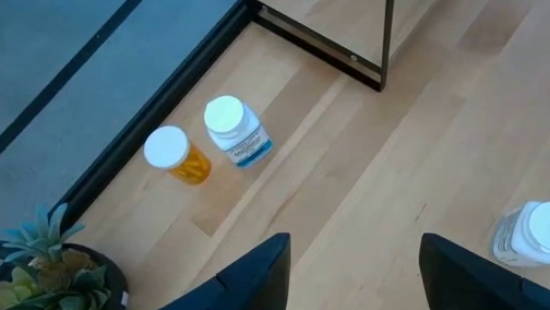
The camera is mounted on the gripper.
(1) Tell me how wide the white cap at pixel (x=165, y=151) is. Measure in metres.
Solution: Roughly 0.046 metres
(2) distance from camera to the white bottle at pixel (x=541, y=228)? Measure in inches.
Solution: Roughly 10.7 inches
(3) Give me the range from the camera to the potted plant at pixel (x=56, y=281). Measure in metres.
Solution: Roughly 0.291 metres
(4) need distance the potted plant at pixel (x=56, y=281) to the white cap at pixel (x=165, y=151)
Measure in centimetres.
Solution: Roughly 14.4 centimetres
